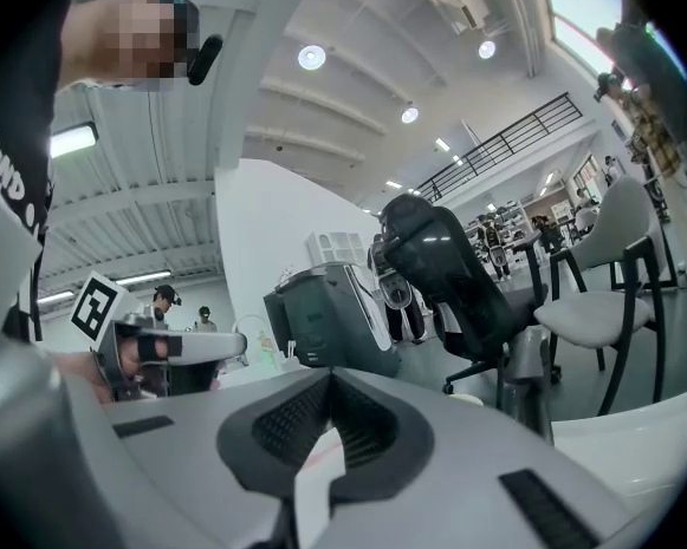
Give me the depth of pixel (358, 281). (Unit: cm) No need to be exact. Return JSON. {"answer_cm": 145}
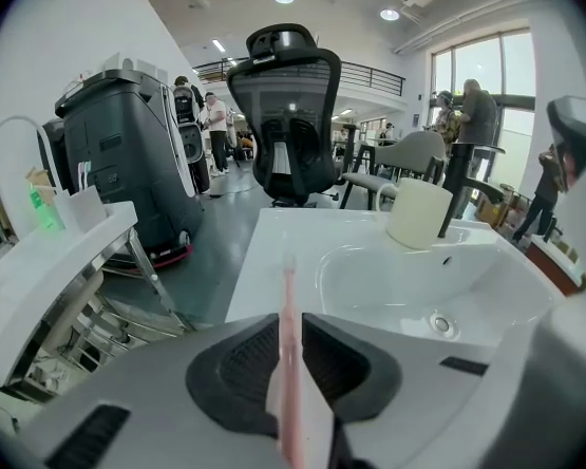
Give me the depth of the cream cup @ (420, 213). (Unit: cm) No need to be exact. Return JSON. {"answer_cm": 20}
